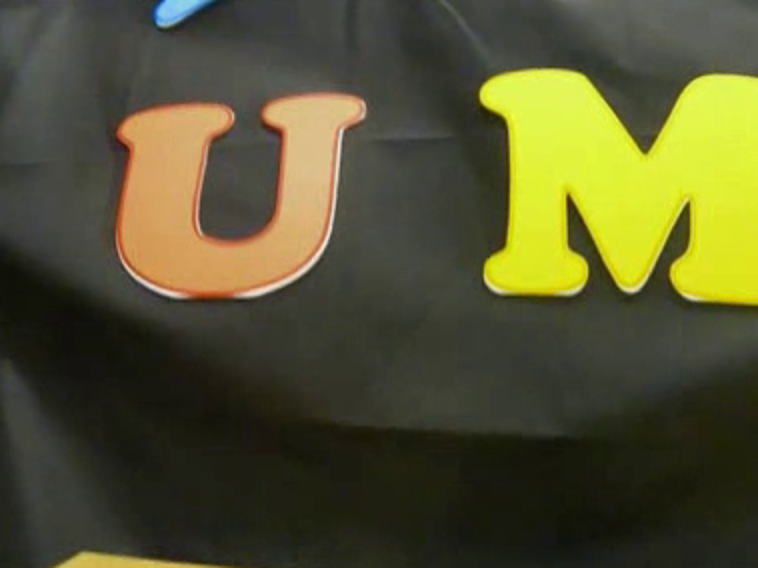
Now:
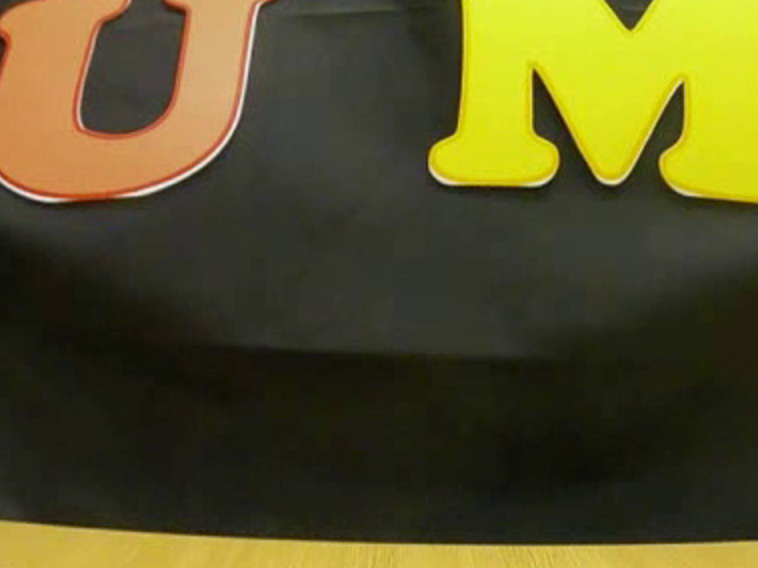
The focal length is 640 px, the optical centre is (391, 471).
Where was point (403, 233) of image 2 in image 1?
[463, 331]
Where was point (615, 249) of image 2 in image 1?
[635, 344]
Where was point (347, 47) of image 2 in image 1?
[414, 168]
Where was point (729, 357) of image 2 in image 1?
[730, 433]
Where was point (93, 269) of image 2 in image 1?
[212, 354]
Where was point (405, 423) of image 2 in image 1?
[460, 487]
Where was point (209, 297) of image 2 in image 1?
[307, 382]
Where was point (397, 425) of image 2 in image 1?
[454, 488]
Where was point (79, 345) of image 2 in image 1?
[199, 414]
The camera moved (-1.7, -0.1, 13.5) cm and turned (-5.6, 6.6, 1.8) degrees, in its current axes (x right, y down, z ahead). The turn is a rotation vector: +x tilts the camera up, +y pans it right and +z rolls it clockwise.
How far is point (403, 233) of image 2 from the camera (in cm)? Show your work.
Match in image 1: (463, 331)
Lens distortion: too large to triangulate
Depth ≈ 47.8 cm
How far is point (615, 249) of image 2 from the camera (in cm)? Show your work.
Match in image 1: (635, 344)
Lens distortion: too large to triangulate
Depth ≈ 48.0 cm
